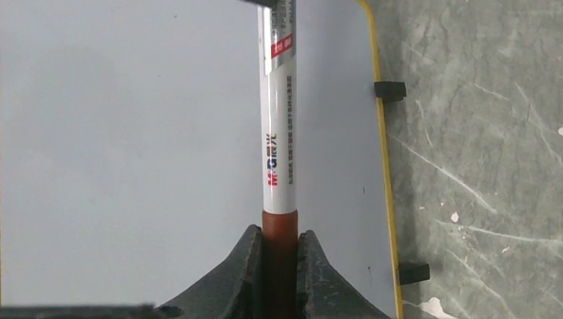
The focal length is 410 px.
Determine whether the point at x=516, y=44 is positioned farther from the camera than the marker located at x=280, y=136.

Yes

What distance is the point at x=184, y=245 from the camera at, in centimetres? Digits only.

26.8

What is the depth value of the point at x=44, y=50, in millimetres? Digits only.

253

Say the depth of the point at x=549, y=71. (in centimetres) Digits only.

32.0

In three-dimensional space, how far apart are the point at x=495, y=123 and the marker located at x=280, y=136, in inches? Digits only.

11.1

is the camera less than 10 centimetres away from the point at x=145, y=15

No

